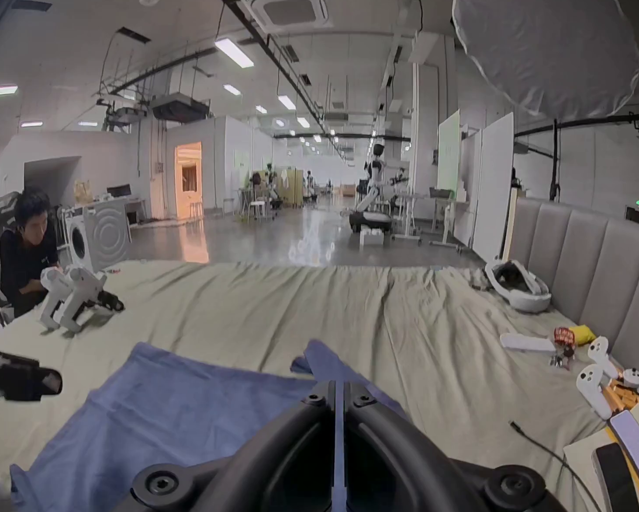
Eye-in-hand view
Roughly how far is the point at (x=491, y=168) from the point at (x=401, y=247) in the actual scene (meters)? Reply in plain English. Around 1.61 metres.
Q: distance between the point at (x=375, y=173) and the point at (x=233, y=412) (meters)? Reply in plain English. Roughly 3.94 metres in a straight line.
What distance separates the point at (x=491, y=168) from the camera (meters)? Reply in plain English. That's 2.39 metres.
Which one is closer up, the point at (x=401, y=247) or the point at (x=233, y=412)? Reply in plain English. Closer: the point at (x=233, y=412)
